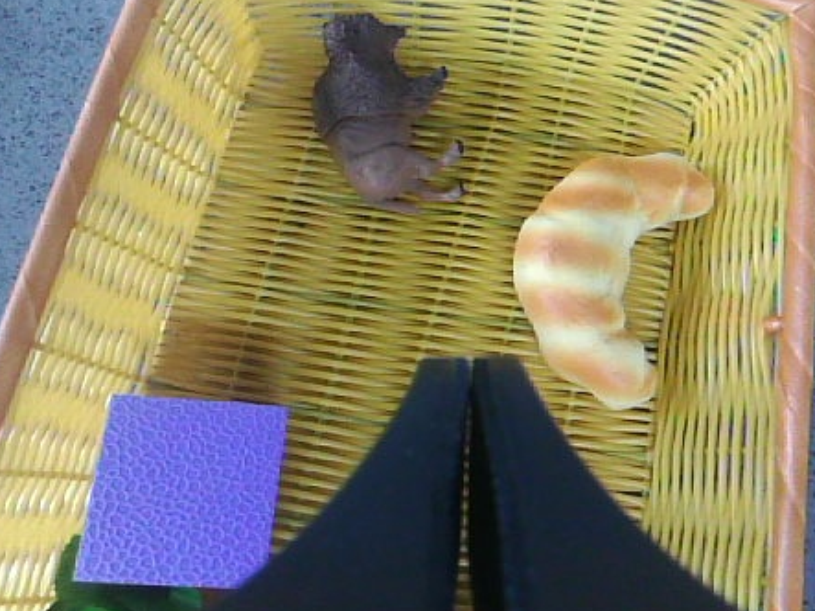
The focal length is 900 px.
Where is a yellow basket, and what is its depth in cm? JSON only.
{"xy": [206, 260], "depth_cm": 39.6}
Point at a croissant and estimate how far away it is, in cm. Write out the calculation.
Location: (574, 243)
Opposite edges: (566, 378), (634, 156)
Apparent size = sqrt((634 - 566)^2 + (378 - 156)^2) = 232 px
Real size ≈ 9.8 cm
Distance from the camera = focal length * real size / apparent size = 900 * 9.8 / 232 = 38.0 cm
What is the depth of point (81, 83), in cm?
44.2
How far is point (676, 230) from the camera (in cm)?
41.0
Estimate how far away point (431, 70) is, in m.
0.424
